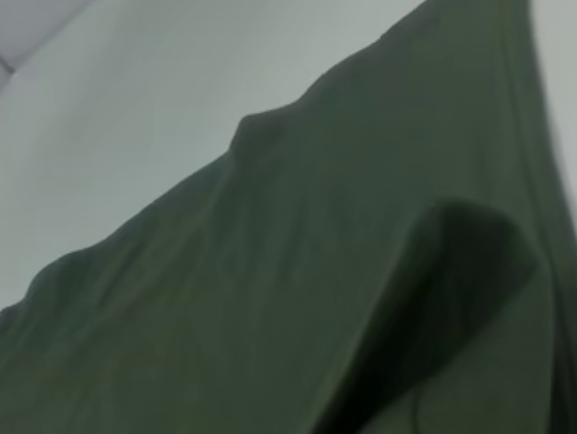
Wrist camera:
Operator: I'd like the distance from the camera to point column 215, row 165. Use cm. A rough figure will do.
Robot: ~62 cm
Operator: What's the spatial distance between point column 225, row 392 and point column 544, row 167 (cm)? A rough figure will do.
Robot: ~15 cm
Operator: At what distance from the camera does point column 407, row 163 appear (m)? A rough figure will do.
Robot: ~0.46 m
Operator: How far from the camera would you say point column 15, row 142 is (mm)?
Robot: ~1118 mm
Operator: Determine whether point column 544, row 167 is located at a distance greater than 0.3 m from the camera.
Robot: yes
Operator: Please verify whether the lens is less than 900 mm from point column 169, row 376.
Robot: yes
